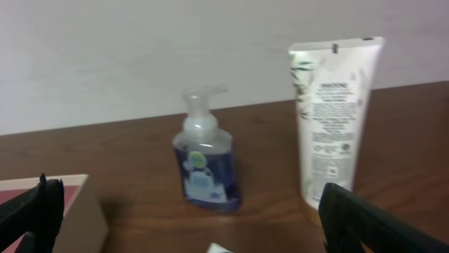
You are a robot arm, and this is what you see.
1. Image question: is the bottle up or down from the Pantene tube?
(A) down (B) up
A
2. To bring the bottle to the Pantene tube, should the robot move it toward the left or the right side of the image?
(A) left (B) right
B
